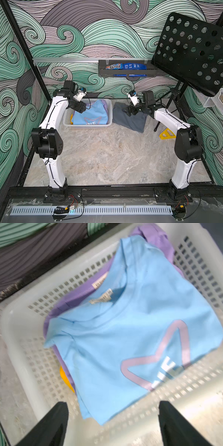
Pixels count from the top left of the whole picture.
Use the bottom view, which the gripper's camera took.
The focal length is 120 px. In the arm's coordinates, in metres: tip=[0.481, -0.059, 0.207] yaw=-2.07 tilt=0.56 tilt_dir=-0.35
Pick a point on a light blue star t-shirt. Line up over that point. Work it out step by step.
Light blue star t-shirt: at (129, 339)
Spot straight below the gripper: (120, 373)
Error right in the picture: about 0.017 m
Error up in the picture: about 0.054 m
Picture right, in the arm's axes = (cos(yaw), sin(yaw)) = (cos(-2.07), sin(-2.07)) = (-0.479, -0.878)
Picture up, in the arm's axes = (-sin(yaw), cos(yaw)) = (0.878, -0.479)
Move = error right * picture right + error up * picture up = 0.017 * (-0.479, -0.878) + 0.054 * (0.878, -0.479) = (0.039, -0.041) m
Target = tip + move = (0.481, -0.059) + (0.039, -0.041) = (0.520, -0.100) m
Distance to move = sqrt(0.039^2 + (-0.041)^2) = 0.057 m
Lined up before the move (within 0.02 m)? 0.057 >= 0.02, so no
